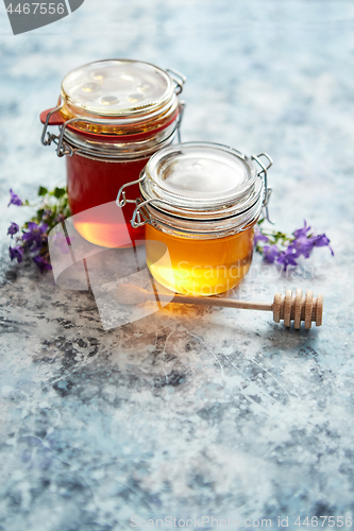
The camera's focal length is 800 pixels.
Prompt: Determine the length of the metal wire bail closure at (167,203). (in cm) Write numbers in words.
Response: Eleven centimetres.

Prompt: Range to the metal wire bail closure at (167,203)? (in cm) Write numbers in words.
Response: Fifty-eight centimetres.

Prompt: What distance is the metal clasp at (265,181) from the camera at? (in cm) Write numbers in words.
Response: Sixty-two centimetres.

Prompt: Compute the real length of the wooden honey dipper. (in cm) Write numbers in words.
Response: Fifteen centimetres.

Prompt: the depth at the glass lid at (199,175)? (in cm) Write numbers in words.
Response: Sixty centimetres.

